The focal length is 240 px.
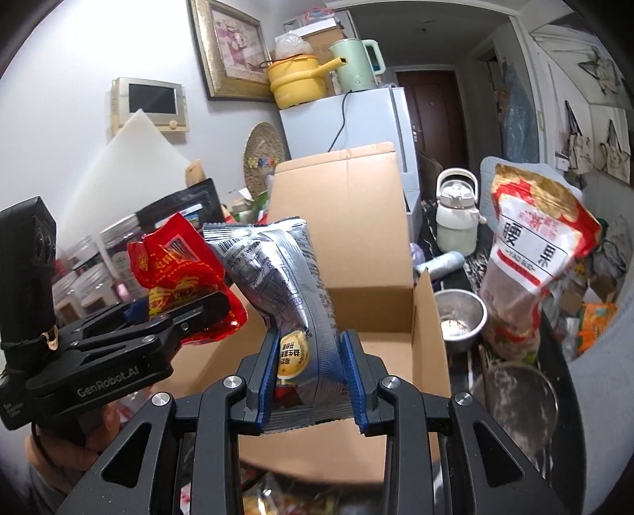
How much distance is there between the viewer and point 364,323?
0.35 metres

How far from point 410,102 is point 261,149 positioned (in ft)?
11.02

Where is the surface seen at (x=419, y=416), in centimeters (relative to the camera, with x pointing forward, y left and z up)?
(5.8, -3.2, -4.3)

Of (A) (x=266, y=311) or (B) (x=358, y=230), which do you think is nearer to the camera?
(A) (x=266, y=311)

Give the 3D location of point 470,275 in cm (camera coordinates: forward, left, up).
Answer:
(42.0, -32.1, -0.9)

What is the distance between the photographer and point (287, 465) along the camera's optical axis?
0.683ft

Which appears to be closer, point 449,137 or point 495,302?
point 495,302

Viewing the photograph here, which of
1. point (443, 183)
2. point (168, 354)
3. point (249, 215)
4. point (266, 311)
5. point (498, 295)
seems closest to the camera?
point (168, 354)

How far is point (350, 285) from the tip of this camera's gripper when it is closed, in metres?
0.21

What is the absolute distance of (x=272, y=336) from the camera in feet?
0.34

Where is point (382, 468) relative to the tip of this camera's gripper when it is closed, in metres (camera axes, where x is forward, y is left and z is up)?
(0.055, -0.072, -0.169)

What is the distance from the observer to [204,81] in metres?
0.55

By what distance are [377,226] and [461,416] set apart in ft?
1.01

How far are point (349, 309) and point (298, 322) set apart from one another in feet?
0.84

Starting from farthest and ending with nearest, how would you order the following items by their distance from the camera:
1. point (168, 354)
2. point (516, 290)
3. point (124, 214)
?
point (124, 214) → point (516, 290) → point (168, 354)

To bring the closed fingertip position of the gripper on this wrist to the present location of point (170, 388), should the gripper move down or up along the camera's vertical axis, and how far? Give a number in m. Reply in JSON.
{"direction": "down", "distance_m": 0.090}

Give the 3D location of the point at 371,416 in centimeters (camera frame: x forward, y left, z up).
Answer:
(6.4, -1.8, -4.5)

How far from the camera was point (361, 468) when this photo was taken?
0.19 m

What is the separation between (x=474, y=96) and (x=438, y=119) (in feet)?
2.38

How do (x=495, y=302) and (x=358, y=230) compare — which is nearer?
(x=495, y=302)

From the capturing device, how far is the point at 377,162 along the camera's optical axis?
1.198 ft

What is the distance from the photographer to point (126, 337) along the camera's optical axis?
93 mm

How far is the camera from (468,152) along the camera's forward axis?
107.04 inches

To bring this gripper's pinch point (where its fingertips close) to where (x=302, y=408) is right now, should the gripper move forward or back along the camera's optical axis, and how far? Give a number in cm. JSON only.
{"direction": "back", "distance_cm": 3.4}

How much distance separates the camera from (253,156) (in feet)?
1.85

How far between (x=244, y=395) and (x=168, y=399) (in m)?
0.03

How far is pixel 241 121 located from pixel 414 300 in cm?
84.5
